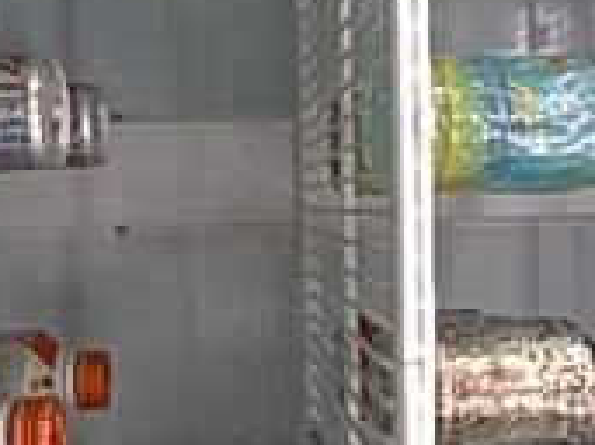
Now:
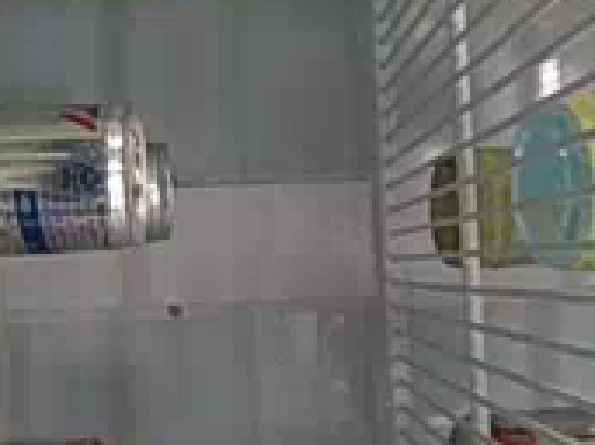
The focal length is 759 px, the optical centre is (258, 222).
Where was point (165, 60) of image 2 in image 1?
[113, 8]
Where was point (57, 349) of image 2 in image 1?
[17, 261]
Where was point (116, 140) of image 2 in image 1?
[35, 84]
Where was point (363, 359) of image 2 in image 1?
[283, 275]
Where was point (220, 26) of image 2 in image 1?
out of view
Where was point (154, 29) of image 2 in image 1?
out of view
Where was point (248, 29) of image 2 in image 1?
out of view
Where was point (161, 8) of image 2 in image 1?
out of view
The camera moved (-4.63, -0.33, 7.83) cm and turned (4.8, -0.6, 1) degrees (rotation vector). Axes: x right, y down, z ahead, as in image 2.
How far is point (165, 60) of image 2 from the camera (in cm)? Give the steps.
In image 1: (113, 8)
Lens distortion: small
Corrected for the turn = (113, 8) rotated by (-4.8, 0.6, -1) degrees = (121, 78)
Disparity in x = 121 - 165 = -44 px
Pixels from centre = 121 - 258 = -137 px
Depth = (focal length · move right - pixels from centre · move ahead) / disparity = (759 · (-4.63) - (-137) · 7.83) / (-44) = (-3514.17 - (-1072.71)) / (-44) = -2441.46 / (-44) = 55.5 cm
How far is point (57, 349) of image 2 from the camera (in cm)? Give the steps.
In image 1: (17, 261)
Lens distortion: small
Corrected for the turn = (17, 261) rotated by (-4.8, 0.6, -1) degrees = (25, 329)
Disparity in x = 25 - 57 = -32 px
Pixels from centre = 25 - 258 = -233 px
Depth = (focal length · move right - pixels from centre · move ahead) / disparity = (759 · (-4.63) - (-233) · 7.83) / (-32) = (-3514.17 - (-1824.39)) / (-32) = -1689.78 / (-32) = 52.8 cm
